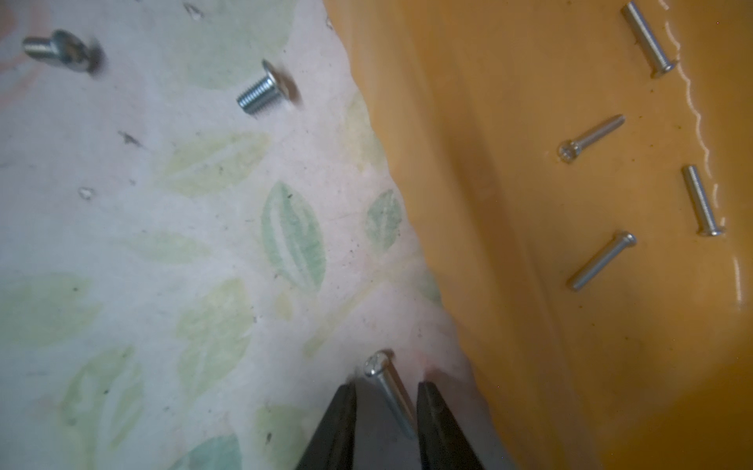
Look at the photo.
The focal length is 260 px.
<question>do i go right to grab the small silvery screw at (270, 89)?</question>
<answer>no</answer>
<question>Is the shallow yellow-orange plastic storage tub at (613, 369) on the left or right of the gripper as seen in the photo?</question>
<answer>right</answer>
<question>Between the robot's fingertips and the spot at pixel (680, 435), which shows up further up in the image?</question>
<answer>the robot's fingertips</answer>
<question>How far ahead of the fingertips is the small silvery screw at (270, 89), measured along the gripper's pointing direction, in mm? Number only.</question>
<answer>38</answer>
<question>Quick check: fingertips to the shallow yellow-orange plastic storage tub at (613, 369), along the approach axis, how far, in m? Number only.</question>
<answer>0.02</answer>
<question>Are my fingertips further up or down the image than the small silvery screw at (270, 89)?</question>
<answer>down</answer>
